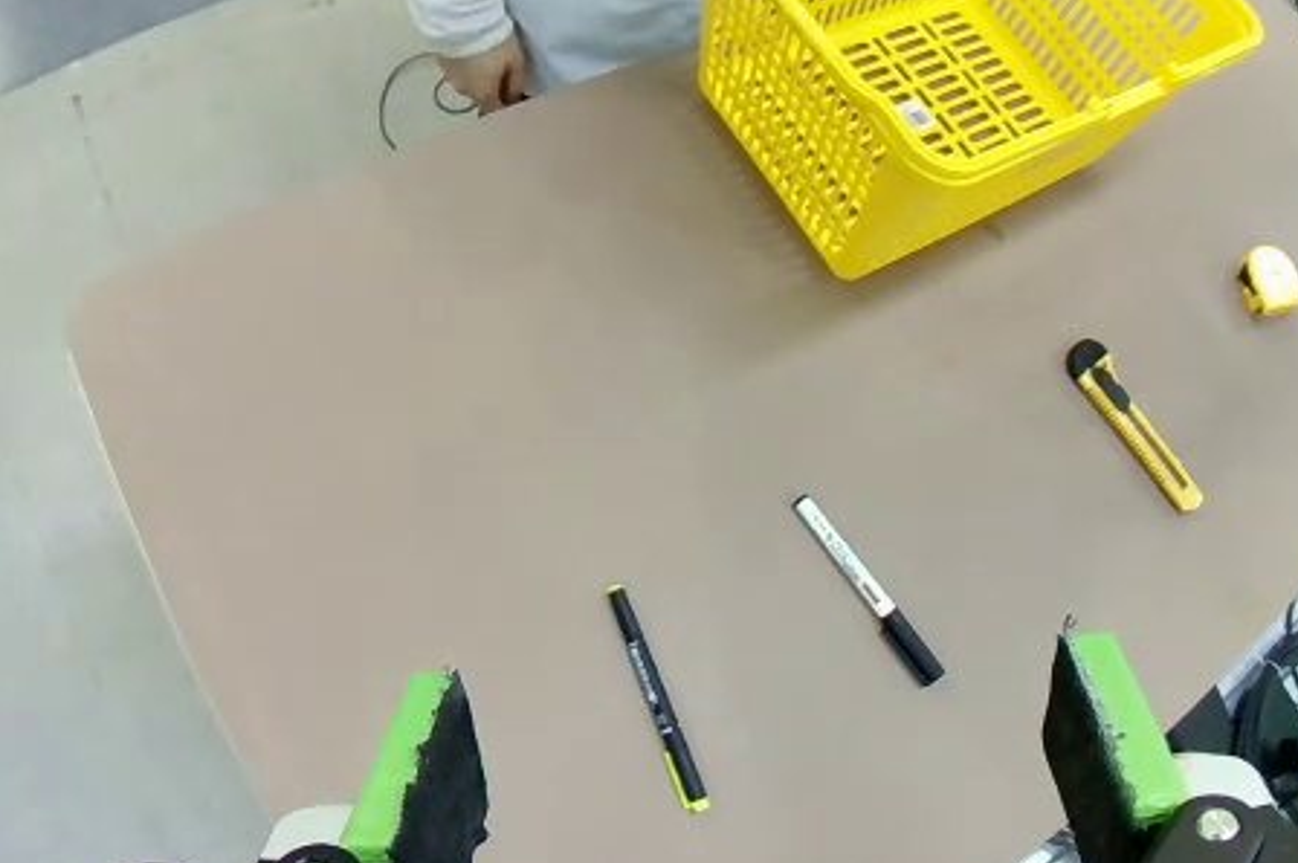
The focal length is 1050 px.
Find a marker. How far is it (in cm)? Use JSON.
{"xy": [867, 592], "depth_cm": 61.0}
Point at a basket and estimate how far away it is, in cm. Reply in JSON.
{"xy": [772, 111], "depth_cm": 64.7}
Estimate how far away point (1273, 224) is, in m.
0.827
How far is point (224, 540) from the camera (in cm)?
55.3
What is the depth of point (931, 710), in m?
0.590
